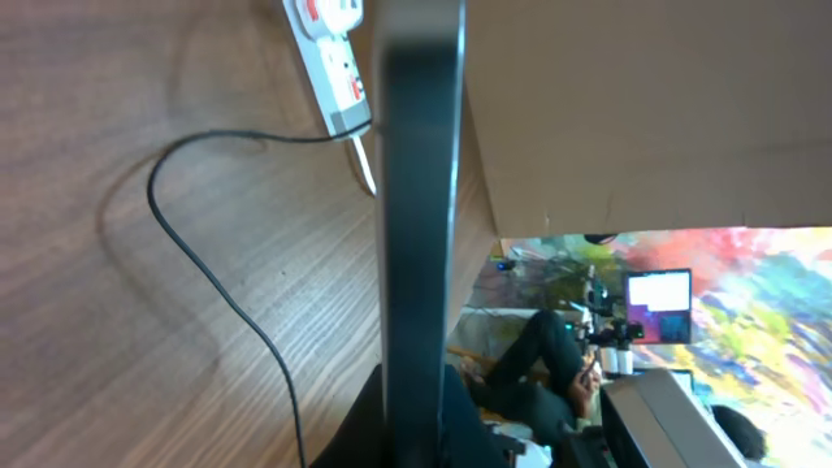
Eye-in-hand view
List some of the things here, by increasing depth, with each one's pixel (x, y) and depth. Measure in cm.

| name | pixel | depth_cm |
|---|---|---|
| white power strip | [334, 77] | 42.3 |
| cardboard box | [589, 116] | 73.2 |
| computer monitor | [661, 300] | 222.9 |

